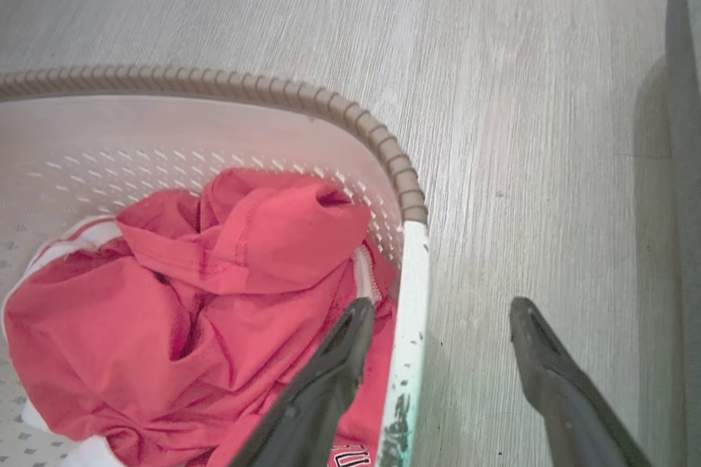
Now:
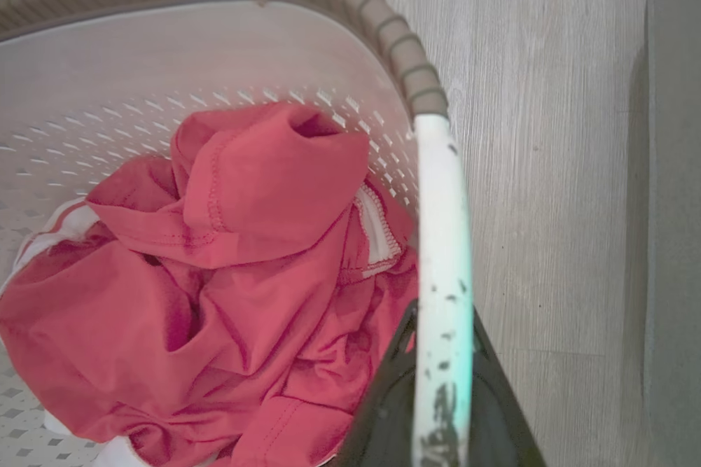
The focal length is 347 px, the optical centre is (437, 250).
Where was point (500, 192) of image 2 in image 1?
[442, 256]
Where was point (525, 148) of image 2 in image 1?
[484, 191]
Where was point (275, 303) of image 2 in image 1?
moved
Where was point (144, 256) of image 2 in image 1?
moved
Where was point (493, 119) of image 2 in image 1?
[439, 147]
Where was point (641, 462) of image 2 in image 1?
out of view
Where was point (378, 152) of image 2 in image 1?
moved
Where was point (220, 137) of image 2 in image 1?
moved
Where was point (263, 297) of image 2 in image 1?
moved
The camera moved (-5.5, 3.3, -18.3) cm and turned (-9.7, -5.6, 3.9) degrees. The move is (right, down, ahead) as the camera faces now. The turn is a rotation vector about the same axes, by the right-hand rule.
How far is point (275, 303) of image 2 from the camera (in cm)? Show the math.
Same point in image 1: it moved, so can't triangulate
Depth ≈ 17.0 cm
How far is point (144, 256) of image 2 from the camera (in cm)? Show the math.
Same point in image 1: it moved, so can't triangulate
Depth ≈ 18.4 cm
